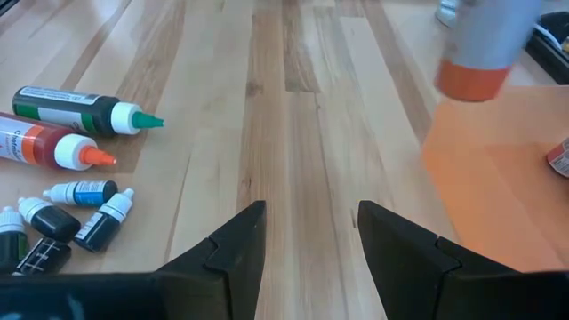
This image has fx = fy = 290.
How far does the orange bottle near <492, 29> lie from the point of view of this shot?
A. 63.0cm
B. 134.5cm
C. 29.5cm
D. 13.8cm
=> D
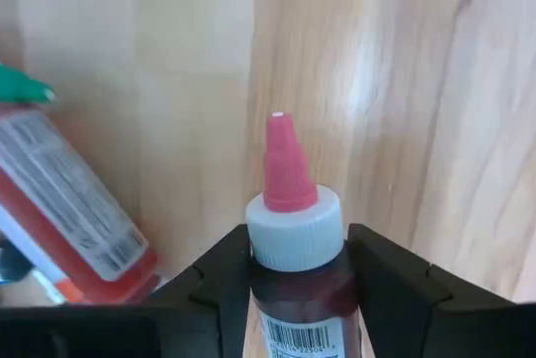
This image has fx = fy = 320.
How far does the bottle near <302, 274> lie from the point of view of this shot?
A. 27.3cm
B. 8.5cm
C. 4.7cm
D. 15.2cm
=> B
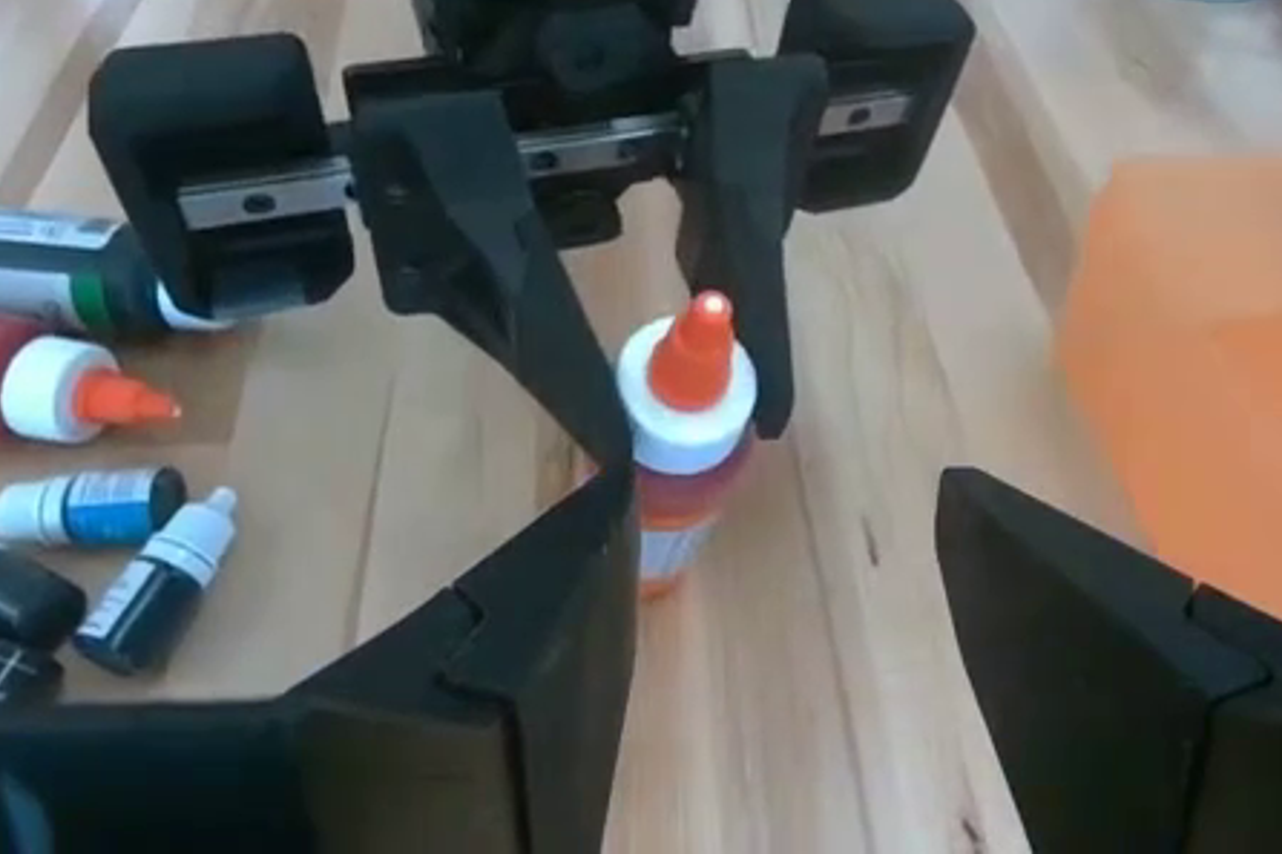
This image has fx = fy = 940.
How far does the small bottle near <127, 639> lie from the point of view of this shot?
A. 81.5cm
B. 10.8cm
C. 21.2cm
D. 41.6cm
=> C
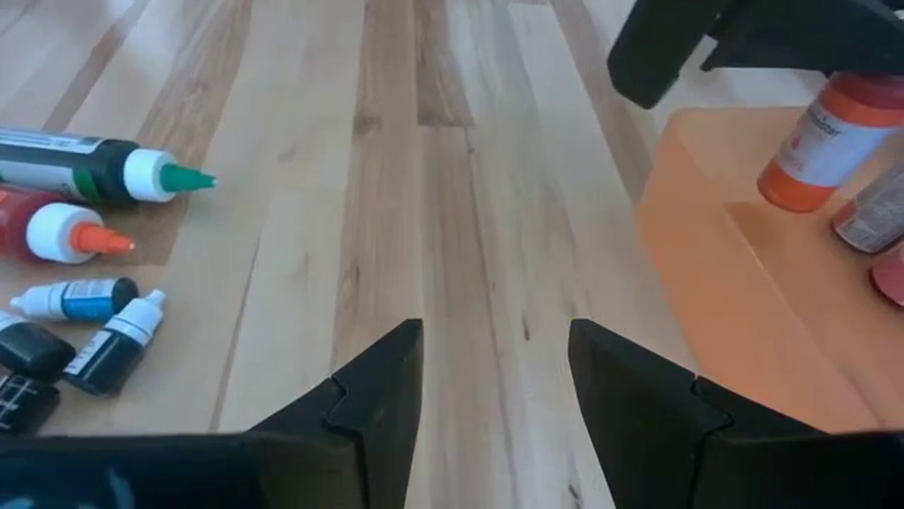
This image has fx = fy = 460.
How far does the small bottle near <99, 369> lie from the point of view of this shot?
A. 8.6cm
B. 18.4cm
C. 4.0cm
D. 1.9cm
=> B
